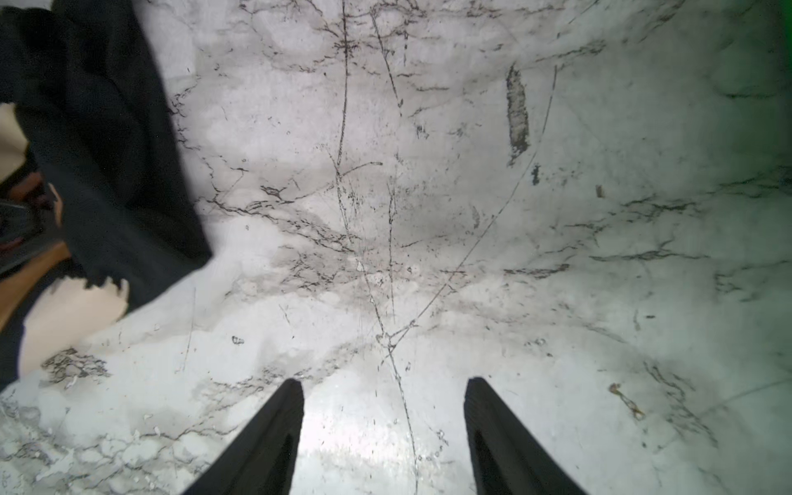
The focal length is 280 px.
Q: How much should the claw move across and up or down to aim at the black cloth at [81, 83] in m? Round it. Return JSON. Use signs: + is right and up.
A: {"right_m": -0.20, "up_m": 0.09}
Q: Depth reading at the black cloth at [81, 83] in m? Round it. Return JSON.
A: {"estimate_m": 0.18}
